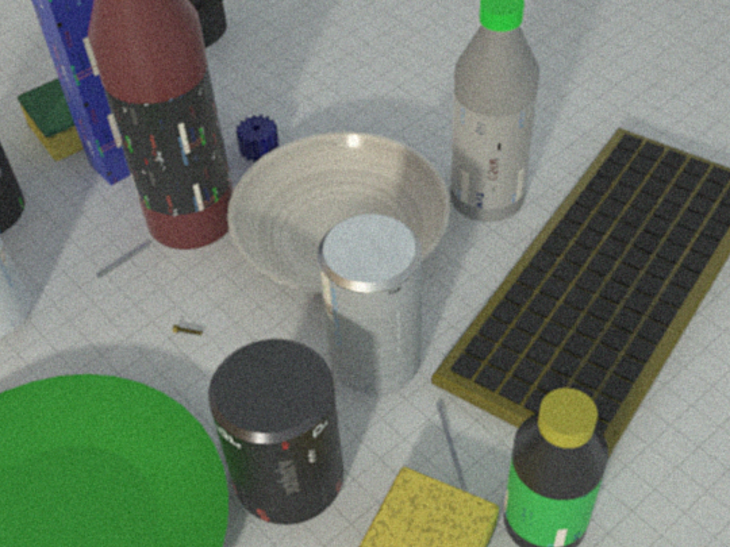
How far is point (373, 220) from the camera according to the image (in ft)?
2.098

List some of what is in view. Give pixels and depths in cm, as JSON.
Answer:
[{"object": "bottle", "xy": [554, 474], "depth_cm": 54.5}, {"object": "bowl", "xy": [327, 193], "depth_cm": 82.3}, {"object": "gear", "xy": [257, 137], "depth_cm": 84.5}]

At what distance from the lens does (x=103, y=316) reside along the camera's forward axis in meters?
0.755

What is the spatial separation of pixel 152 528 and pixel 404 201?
12.96 inches

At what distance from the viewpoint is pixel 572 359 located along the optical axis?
690mm

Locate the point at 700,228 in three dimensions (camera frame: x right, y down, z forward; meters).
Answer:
(0.256, -0.034, 0.768)

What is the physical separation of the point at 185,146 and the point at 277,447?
0.861ft

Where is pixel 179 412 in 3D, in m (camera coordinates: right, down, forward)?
(-0.127, 0.095, 0.670)

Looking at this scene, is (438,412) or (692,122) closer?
(438,412)

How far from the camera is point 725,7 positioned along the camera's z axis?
0.970 m

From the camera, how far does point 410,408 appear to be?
0.689 metres

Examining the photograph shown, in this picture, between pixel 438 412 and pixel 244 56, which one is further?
pixel 244 56

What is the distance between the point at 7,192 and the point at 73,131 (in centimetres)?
9.2

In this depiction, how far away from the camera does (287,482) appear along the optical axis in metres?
0.589

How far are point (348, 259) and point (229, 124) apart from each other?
322 millimetres

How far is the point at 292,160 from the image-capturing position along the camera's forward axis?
2.688 feet

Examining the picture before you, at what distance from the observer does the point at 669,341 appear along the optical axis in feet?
2.299
